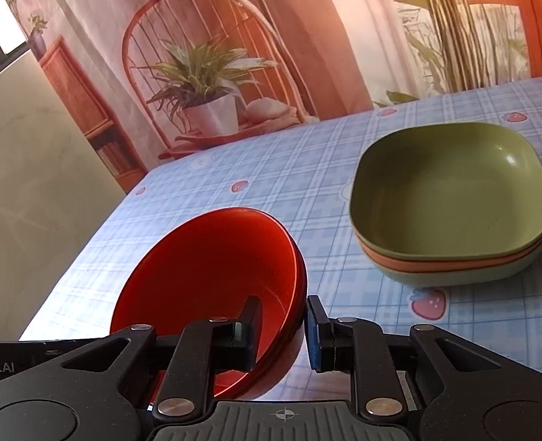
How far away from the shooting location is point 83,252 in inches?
22.40

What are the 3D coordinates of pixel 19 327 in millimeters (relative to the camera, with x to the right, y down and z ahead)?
(-952, 399, 1050)

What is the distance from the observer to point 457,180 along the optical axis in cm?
26.9

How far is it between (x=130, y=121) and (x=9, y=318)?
87.9cm

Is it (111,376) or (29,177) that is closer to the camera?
(111,376)

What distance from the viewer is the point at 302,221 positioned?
348 mm

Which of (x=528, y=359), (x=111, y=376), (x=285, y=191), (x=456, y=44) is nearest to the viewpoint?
(x=111, y=376)

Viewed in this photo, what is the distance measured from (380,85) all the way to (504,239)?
0.419m

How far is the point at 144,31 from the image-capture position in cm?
63.9

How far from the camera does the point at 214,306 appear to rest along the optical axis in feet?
0.664

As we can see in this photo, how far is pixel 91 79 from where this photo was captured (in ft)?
2.642

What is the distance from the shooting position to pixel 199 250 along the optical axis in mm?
202

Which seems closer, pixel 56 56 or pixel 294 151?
pixel 294 151

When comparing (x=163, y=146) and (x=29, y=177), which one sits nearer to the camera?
(x=163, y=146)

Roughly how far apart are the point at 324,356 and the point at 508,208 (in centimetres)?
21.4

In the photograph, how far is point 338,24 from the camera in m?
0.505

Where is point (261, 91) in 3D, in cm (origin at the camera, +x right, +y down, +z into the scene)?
(-2.0, -24.6, 65.1)

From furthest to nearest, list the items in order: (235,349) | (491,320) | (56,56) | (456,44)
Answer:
(56,56) > (456,44) > (491,320) > (235,349)

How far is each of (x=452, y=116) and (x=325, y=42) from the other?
0.268m

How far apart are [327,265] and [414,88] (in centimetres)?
39.9

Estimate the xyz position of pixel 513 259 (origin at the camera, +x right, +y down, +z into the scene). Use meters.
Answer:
(0.141, 0.023, 0.171)

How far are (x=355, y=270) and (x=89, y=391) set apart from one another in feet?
0.777

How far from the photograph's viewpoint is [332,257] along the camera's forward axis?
29.4cm
